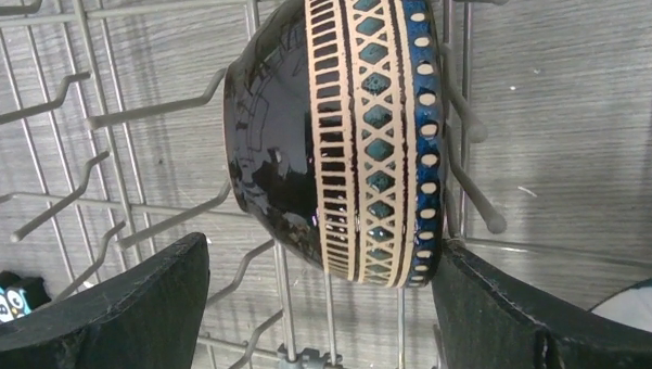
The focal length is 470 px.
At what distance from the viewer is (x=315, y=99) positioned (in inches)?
4.83

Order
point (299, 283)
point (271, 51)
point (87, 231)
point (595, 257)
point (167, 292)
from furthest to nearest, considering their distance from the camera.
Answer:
point (87, 231)
point (299, 283)
point (595, 257)
point (271, 51)
point (167, 292)

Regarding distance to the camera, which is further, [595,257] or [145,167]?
[145,167]

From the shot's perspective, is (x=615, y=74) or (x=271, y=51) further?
(x=615, y=74)

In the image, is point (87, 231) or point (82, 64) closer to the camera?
point (82, 64)

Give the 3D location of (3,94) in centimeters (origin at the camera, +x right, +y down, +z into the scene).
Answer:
(-23.2, -6.5, 33.8)

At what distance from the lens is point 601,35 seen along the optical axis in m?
0.195

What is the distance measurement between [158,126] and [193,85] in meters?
0.040

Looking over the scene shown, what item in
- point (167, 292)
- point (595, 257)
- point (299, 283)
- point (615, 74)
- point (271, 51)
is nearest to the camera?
point (167, 292)

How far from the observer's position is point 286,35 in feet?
0.427

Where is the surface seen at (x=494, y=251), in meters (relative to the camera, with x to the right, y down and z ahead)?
(0.088, 0.035, 0.245)

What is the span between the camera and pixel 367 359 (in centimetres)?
29.9

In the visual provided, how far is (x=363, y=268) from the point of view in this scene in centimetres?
13.8

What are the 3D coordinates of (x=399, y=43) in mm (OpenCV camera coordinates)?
(18, -35, 118)

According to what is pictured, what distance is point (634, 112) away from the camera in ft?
0.657

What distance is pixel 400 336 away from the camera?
28.2cm

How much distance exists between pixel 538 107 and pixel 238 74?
14.3 cm

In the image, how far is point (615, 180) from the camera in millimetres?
212

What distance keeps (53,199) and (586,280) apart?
36.0 centimetres

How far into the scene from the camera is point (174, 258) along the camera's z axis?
0.120m

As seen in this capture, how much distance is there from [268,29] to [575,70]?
0.463ft

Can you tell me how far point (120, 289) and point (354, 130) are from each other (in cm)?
6.5

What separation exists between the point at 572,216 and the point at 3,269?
0.452 m
